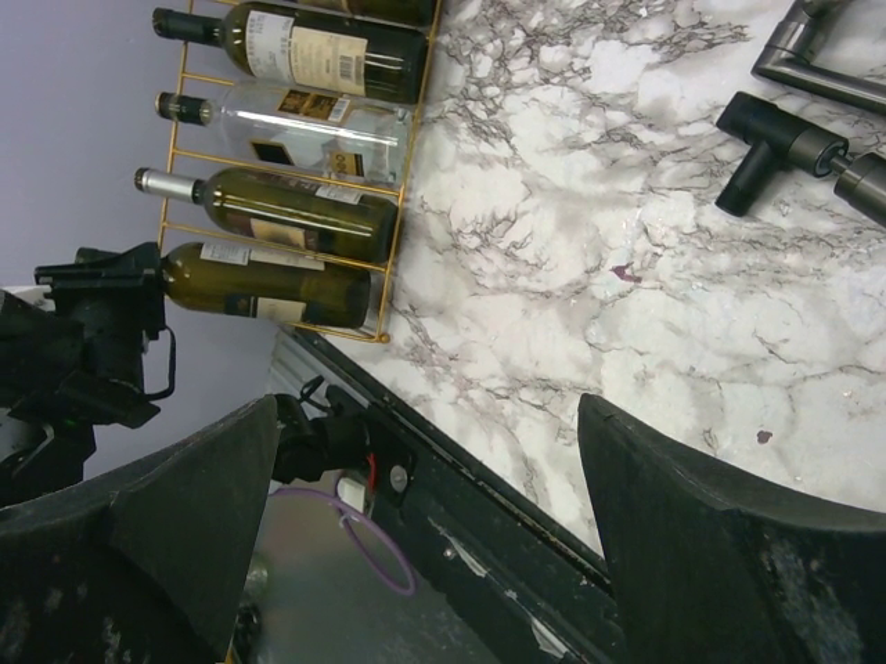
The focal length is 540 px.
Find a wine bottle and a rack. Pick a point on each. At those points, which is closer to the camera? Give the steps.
Wine bottle: pixel (330, 137), depth ≈ 56.3 cm
Rack: pixel (370, 335), depth ≈ 65.6 cm
Comparison: 56.3 < 65.6
Closer: wine bottle
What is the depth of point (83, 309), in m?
0.450
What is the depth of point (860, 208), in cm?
28.6
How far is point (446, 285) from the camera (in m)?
0.564
